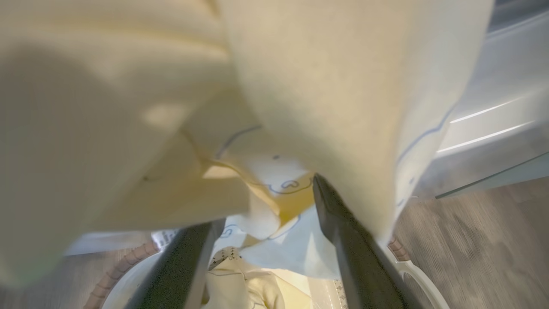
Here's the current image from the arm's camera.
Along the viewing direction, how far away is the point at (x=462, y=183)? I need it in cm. 26 cm
